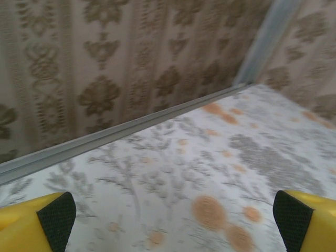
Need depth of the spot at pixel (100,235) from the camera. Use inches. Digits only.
7.2
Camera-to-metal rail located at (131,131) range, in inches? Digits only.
11.7
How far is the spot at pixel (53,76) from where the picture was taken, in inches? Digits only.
9.4
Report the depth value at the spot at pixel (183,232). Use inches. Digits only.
8.0
